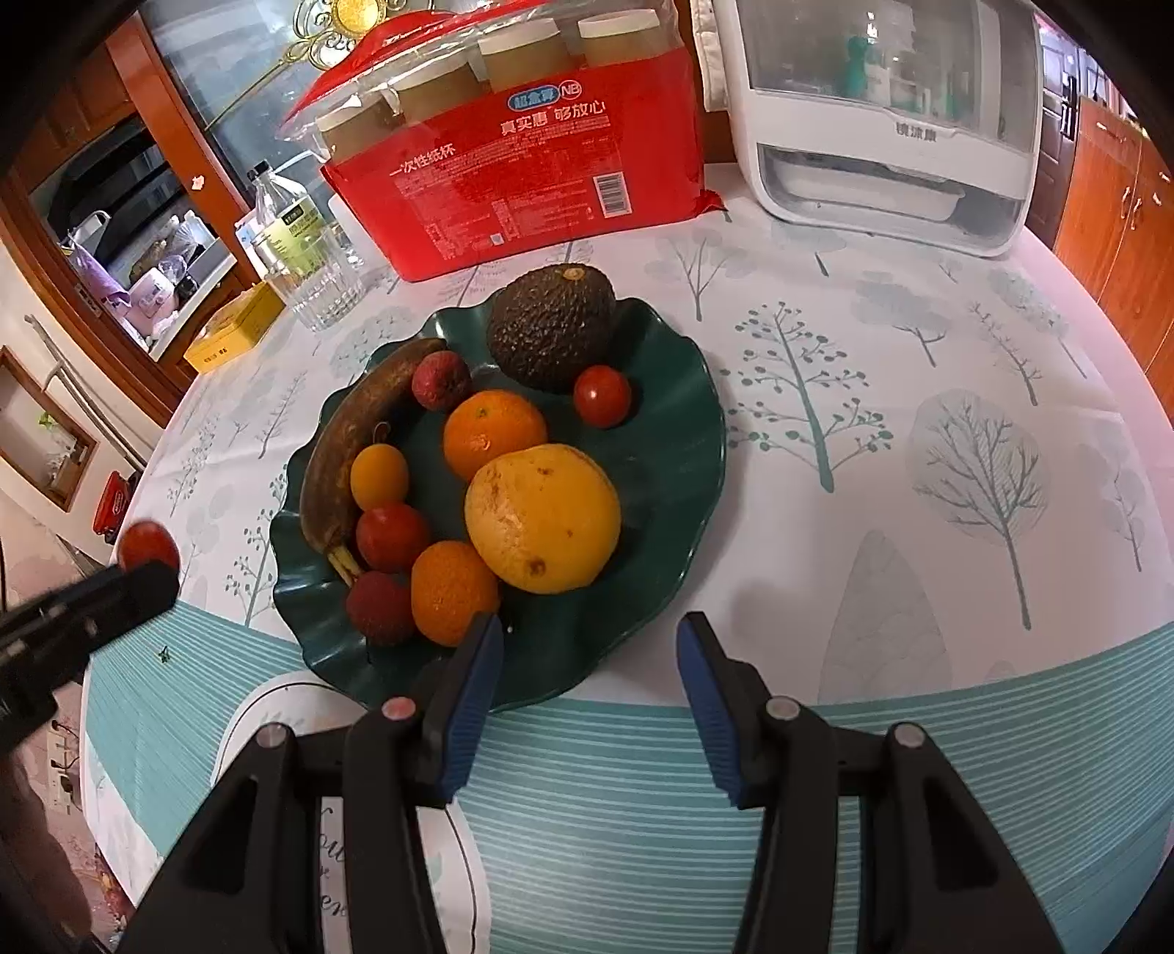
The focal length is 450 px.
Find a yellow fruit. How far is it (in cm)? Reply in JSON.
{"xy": [540, 508], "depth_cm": 14.1}
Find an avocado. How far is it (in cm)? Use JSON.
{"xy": [552, 323], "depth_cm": 18.1}
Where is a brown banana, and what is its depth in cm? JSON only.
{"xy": [328, 508], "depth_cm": 19.9}
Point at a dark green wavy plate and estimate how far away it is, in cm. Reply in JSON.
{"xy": [662, 459], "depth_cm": 18.6}
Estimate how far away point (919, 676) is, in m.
0.13
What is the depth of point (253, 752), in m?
0.06
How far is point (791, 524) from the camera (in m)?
0.17
